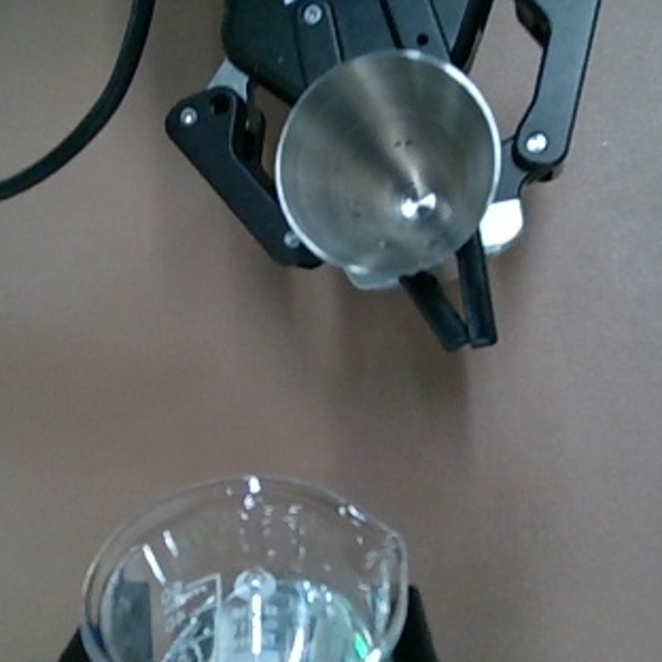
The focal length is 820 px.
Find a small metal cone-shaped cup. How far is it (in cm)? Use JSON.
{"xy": [387, 151], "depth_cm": 18.9}
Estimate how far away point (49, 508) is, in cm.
37.3
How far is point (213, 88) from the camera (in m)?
0.220
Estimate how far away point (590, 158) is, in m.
0.318
